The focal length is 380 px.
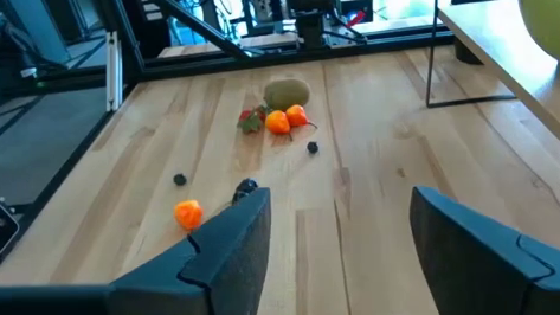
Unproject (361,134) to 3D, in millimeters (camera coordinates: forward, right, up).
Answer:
(522, 114, 32)

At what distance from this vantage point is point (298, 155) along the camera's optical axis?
0.507 metres

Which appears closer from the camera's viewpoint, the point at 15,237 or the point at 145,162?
the point at 15,237

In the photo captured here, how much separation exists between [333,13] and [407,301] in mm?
571

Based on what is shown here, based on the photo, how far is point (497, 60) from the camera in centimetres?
32.0

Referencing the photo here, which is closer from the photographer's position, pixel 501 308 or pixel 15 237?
pixel 501 308

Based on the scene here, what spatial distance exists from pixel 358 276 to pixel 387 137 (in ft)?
0.731

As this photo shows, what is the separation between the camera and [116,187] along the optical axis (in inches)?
20.31

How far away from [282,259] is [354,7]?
2.172 m

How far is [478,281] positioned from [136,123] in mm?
648

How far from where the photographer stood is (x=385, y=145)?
0.496 m

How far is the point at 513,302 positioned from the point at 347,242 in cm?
32.6

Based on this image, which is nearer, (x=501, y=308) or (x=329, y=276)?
(x=501, y=308)

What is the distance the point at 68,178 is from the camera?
553mm

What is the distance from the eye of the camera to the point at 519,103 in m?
0.520

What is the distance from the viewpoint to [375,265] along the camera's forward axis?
13.80 inches

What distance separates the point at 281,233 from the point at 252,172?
11.5 cm

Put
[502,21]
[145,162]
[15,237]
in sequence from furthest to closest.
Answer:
[145,162], [15,237], [502,21]

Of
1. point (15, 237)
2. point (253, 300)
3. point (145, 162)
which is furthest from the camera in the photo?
point (145, 162)

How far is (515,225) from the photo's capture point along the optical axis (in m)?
0.356

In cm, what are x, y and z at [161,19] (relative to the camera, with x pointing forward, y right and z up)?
(88.8, -26.6, 31.4)

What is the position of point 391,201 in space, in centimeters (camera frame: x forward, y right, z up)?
(41.1, 12.2, -4.8)

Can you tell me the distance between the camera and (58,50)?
3397 mm
